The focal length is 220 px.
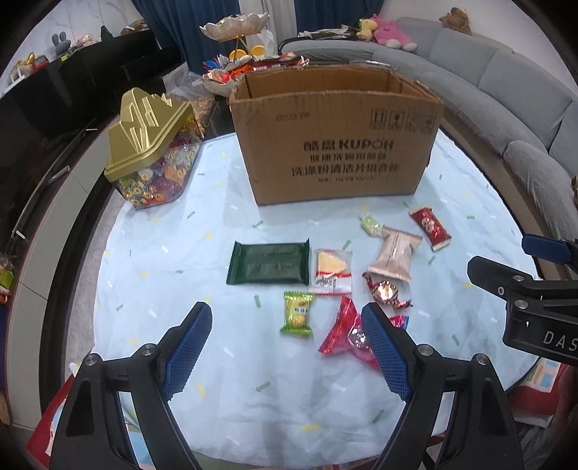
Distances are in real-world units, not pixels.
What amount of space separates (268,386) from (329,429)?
2.86 inches

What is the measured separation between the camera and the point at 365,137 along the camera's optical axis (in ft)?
0.68

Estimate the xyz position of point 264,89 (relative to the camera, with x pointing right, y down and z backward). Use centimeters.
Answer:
(-3.3, -23.6, -27.5)

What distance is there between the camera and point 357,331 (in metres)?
0.18

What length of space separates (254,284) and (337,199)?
0.519ft

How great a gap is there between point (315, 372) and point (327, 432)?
0.06m

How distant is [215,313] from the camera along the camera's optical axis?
8.84 inches

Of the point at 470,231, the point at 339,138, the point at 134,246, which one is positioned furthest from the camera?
the point at 134,246

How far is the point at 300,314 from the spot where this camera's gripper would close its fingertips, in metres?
0.08

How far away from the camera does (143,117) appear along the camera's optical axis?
25.6 cm

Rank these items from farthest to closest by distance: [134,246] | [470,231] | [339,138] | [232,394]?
[134,246]
[470,231]
[339,138]
[232,394]

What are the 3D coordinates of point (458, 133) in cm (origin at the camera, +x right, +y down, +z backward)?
(87.2, -56.6, -75.8)

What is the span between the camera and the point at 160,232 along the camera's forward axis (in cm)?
29.8

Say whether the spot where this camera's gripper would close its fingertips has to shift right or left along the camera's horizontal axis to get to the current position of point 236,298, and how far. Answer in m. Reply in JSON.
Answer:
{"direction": "left", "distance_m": 0.054}

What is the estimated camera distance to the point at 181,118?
1.054 ft

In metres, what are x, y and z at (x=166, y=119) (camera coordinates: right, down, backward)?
(-0.203, -0.213, -0.292)

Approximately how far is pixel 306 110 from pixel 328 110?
2.1 cm

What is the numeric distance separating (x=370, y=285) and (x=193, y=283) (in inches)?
7.88

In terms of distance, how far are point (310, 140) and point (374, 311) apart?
181 mm

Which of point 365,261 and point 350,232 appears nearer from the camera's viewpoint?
point 365,261

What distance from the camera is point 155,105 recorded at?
27.2cm

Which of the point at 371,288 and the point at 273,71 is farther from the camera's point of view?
the point at 273,71

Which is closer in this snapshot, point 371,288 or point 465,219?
point 371,288

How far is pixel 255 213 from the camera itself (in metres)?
0.29

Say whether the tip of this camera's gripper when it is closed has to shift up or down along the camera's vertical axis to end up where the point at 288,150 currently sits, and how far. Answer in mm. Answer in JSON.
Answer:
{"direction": "up", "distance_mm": 136}

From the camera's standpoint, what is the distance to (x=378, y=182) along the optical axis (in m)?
0.26

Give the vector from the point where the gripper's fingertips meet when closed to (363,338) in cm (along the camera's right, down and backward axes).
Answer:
(6.8, 4.6, -4.4)
